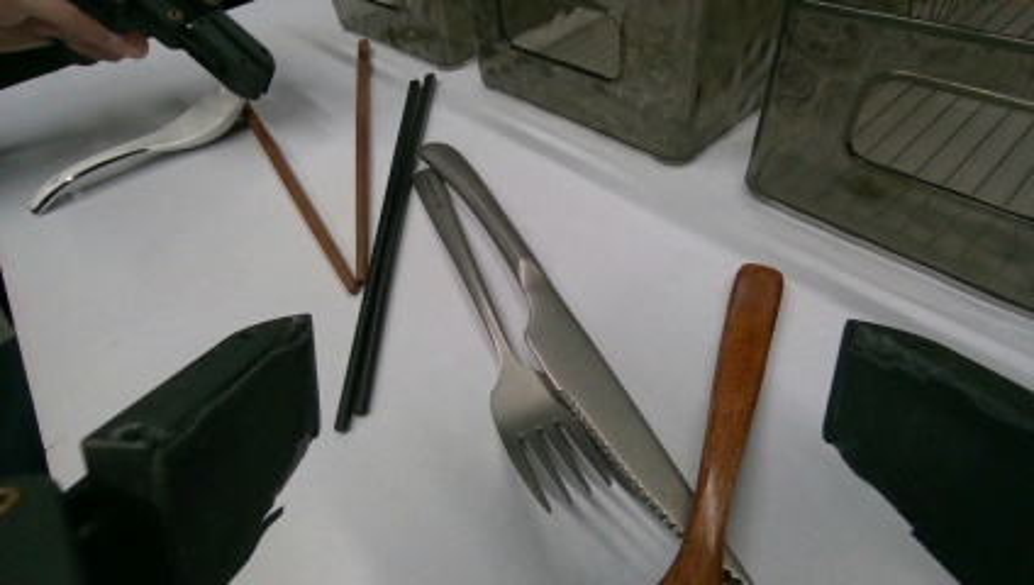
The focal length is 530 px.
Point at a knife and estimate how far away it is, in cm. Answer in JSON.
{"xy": [591, 391], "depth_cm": 16.8}
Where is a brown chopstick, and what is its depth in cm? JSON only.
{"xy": [279, 159], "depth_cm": 29.7}
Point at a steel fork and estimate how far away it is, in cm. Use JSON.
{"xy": [540, 430], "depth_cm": 16.3}
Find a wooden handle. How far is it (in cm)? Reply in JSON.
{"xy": [754, 298], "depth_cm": 17.9}
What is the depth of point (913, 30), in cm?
14.8
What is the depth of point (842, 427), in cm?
8.7
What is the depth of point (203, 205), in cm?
28.2
